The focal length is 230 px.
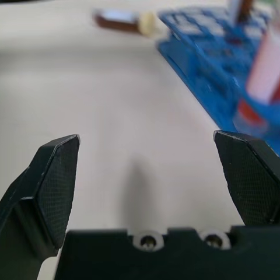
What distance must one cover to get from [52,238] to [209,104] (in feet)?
0.650

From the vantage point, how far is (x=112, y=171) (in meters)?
0.175

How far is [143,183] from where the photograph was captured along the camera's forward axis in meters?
0.167

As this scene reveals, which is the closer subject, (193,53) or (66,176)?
(66,176)

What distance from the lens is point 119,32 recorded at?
0.383 meters

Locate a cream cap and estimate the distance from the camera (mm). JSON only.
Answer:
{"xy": [147, 24], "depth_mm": 365}

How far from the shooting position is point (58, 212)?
0.235 ft

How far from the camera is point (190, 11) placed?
319 mm

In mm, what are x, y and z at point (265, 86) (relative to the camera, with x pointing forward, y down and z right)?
(163, -37, 87)

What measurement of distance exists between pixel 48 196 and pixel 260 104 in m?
0.158

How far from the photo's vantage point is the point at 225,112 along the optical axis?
21.6 cm

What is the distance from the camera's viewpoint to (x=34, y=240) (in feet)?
0.205

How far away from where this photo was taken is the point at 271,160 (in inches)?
2.81

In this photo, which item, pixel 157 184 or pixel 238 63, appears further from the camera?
pixel 238 63

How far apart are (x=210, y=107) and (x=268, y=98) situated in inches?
2.47

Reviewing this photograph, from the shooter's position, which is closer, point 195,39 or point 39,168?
point 39,168

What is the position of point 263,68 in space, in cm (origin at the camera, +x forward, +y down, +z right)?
(15.6, -4.8, 8.1)

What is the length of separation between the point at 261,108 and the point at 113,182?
11.6 centimetres
